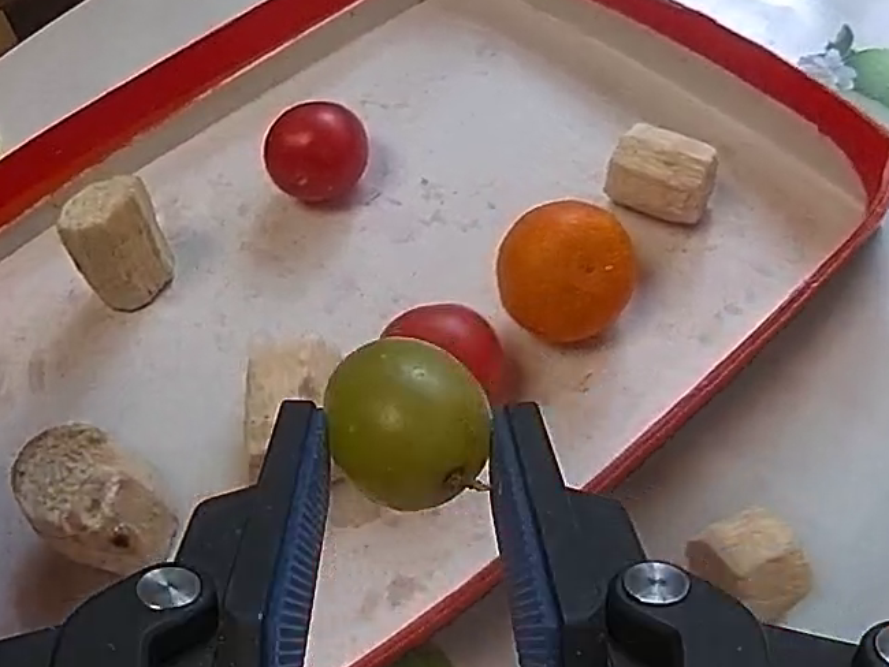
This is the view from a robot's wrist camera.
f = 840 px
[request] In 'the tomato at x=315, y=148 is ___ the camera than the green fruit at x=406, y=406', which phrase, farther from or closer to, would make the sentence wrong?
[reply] closer to
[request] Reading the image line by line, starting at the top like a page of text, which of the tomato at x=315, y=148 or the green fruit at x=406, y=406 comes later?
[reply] the green fruit
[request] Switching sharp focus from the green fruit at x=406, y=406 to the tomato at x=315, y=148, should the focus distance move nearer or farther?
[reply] farther
